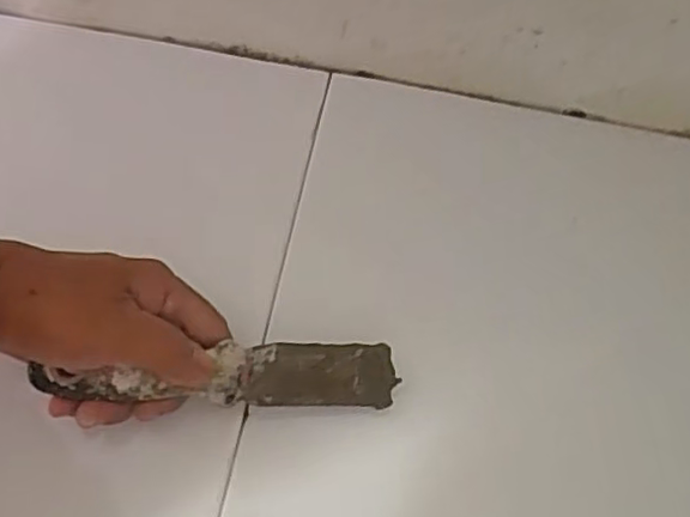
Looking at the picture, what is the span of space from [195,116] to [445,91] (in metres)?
0.193

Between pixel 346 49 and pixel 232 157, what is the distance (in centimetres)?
15.2

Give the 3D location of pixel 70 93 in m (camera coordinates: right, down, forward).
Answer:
(-0.212, -0.127, 0.568)

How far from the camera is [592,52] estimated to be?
17.50 inches

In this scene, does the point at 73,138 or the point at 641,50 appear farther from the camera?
the point at 73,138

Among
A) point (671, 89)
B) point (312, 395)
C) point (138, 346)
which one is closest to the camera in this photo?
point (138, 346)

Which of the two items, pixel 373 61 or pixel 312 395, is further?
pixel 373 61

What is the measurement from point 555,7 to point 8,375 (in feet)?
1.663

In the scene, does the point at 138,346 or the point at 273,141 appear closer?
the point at 138,346

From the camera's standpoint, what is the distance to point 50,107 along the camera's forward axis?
0.581 m

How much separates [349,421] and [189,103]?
276mm

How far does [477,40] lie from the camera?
0.447 meters

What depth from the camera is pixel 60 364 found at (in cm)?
35.7

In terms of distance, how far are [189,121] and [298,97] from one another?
99mm

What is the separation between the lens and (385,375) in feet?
1.328

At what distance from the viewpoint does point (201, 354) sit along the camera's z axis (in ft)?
1.239

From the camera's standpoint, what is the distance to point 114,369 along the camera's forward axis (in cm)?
36.9

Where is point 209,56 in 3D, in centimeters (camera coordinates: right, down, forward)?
(-9.4, -13.9, 51.6)

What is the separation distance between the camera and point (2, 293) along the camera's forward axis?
34.6cm

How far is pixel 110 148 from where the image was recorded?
605mm

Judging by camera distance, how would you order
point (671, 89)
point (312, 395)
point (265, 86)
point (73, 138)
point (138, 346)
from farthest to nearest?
point (73, 138) → point (265, 86) → point (671, 89) → point (312, 395) → point (138, 346)

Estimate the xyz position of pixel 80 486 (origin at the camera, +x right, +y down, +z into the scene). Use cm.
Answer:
(-23.6, 20.4, 65.6)

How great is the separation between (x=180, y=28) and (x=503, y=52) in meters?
0.209
